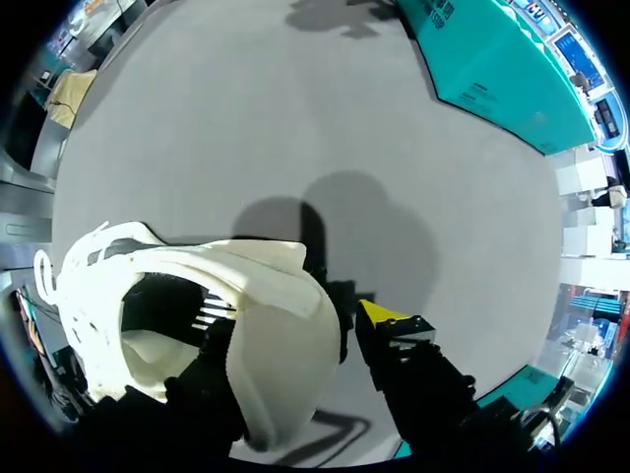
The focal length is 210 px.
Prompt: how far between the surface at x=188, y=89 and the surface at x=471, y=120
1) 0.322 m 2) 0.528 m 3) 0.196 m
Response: 1)

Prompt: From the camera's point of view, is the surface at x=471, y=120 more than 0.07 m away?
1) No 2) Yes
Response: 2)

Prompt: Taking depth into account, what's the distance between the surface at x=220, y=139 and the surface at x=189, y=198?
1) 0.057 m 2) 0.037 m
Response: 1)

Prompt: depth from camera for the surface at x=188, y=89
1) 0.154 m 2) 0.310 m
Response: 1)

